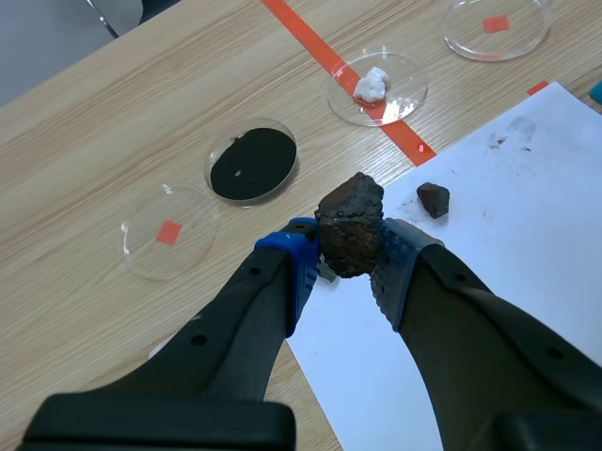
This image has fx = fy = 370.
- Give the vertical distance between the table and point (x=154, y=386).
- It's 203mm up.
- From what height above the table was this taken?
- It's 268mm up.
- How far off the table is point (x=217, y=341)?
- It's 193mm up.
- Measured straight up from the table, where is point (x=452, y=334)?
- Its height is 165mm.
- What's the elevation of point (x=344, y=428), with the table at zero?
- It's 0mm up.
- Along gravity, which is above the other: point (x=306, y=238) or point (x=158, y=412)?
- It's point (x=158, y=412).
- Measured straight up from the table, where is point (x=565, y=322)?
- Its height is 0mm.
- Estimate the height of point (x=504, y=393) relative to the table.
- It's 179mm up.
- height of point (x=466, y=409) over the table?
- Its height is 164mm.
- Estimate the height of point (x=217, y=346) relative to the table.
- Its height is 194mm.
